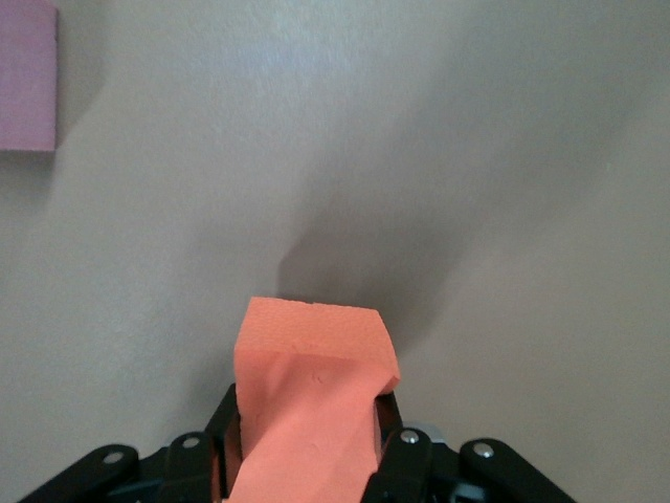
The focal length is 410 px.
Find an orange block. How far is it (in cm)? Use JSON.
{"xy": [315, 364], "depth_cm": 13.6}
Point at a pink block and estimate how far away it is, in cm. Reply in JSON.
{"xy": [26, 20], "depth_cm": 16.2}
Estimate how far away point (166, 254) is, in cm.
20.4
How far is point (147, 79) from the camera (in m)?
0.184
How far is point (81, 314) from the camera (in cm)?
20.7
